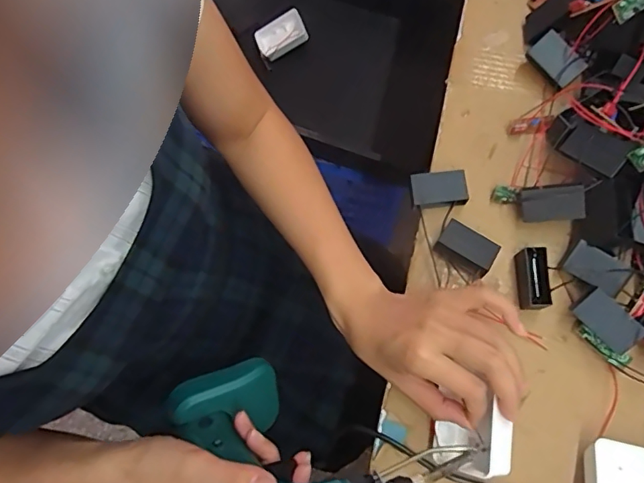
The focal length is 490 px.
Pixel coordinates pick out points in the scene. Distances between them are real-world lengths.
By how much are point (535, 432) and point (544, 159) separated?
240 millimetres

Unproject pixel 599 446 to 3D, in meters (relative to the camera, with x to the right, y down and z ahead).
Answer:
(0.208, 0.153, 0.371)

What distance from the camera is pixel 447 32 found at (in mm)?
825

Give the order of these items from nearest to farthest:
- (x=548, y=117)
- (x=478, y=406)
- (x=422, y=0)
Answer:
(x=478, y=406)
(x=548, y=117)
(x=422, y=0)

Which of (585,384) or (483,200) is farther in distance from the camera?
(483,200)

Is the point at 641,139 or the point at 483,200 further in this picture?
the point at 483,200

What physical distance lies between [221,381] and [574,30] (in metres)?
0.439

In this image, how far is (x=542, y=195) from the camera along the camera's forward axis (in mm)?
415

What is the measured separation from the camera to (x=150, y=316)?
13.41 inches

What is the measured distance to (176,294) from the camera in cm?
40.1

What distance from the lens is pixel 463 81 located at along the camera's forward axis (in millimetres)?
480

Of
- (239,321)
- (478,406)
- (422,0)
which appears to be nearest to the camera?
(478,406)

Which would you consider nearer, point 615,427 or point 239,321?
point 615,427

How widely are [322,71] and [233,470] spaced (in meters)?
0.765

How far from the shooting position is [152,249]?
0.312m

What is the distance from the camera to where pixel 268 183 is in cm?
44.0

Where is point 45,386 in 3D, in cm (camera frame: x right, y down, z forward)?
(-15.5, 8.1, 27.7)

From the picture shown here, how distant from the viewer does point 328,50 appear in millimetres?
915

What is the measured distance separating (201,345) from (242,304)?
5.8cm

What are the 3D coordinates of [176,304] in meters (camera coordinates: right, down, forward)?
(-0.122, 0.052, 0.412)

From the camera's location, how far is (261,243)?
0.561 m

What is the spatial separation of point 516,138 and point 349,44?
53.0cm

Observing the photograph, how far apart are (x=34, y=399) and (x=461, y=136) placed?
395 millimetres
